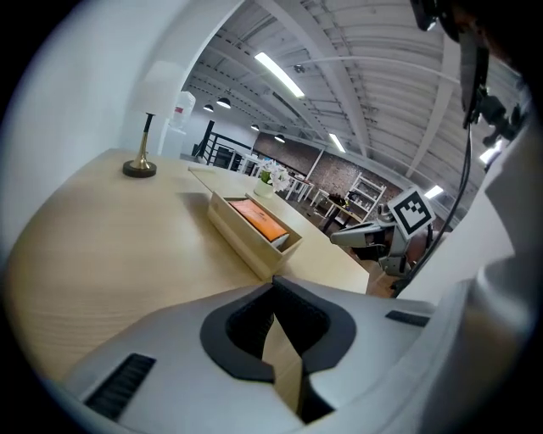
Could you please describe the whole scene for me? A robot gripper is in the foreground, facing a light wooden table that holds a lamp, an open box with something orange inside, and a small potted plant with white flowers. Behind the table is a large room with a brick wall, shelves, and long ceiling lights. Another piece of equipment with a black-and-white square marker is visible on the right.
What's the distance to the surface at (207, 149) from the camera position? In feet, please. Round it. 11 feet.
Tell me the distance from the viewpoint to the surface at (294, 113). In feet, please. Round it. 11 feet.
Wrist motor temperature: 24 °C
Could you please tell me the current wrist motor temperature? 24 °C
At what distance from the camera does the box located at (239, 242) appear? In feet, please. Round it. 1 foot.
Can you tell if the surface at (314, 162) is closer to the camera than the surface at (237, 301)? No.
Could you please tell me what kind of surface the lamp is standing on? The lamp is standing on a light wooden tabletop.
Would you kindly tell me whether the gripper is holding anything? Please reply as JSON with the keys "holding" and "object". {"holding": false, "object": null}
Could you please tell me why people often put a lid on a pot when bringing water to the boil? A lid traps heat and steam, so the water boils faster and uses less energy.
